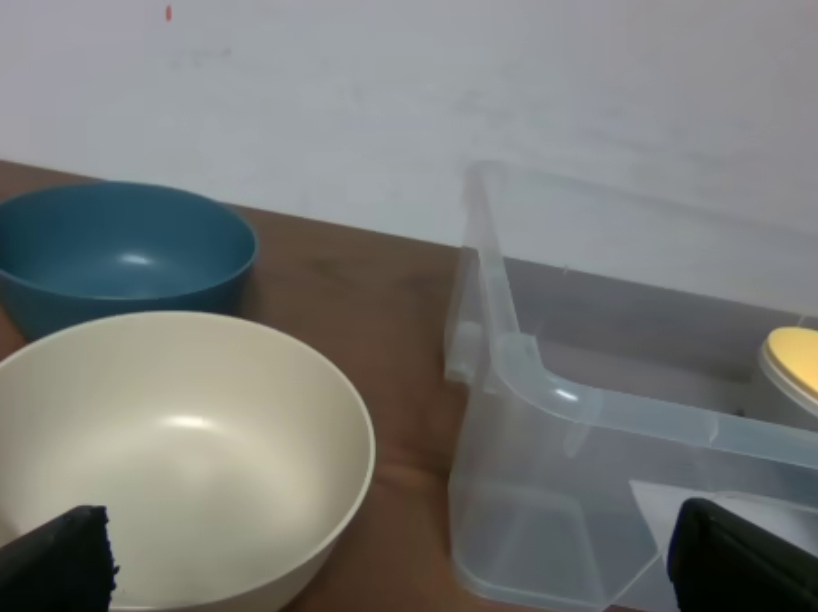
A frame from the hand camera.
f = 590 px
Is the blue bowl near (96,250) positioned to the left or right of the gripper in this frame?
left
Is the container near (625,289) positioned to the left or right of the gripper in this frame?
right
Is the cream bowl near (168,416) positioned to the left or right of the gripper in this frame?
left
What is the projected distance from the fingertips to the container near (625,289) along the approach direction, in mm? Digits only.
350
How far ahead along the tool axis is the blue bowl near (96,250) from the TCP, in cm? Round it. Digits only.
34
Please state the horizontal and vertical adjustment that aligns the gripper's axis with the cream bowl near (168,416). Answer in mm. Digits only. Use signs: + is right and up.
[-114, -111]
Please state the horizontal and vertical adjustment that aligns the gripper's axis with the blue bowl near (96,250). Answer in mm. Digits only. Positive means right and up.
[-209, -67]
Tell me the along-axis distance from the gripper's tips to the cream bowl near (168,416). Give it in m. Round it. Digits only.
0.19
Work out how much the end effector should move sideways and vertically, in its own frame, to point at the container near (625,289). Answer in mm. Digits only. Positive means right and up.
[191, -102]
